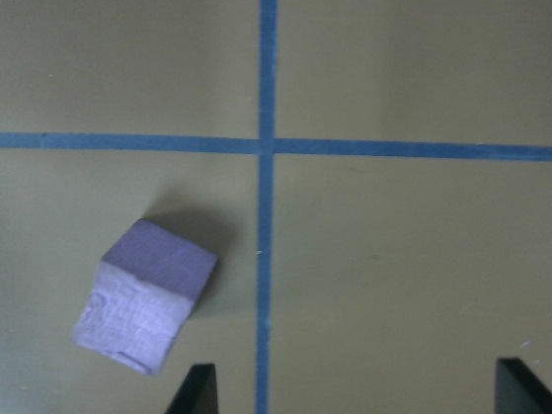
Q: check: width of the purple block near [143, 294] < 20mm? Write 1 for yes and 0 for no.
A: 0
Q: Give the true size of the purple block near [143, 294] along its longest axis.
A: 83mm
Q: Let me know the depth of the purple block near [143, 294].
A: 255mm
